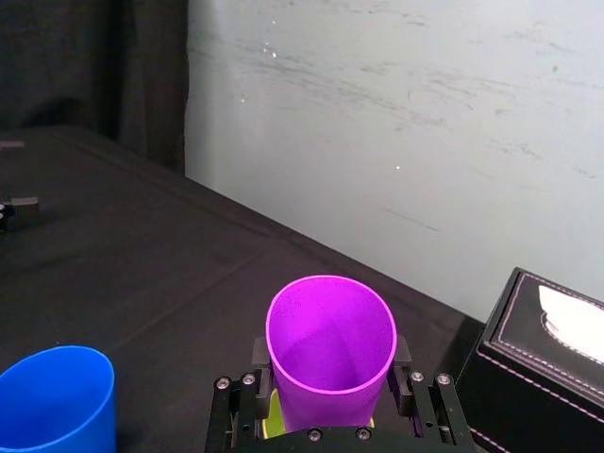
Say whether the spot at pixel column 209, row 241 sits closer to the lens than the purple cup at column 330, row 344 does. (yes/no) No.
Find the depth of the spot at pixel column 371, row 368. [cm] 18.5 cm.
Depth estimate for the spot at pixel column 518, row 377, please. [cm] 25.0 cm.
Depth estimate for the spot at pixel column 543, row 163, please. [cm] 54.1 cm.
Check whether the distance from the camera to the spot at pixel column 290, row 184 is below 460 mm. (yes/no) No.
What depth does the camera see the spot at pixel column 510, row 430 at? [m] 0.270 m.
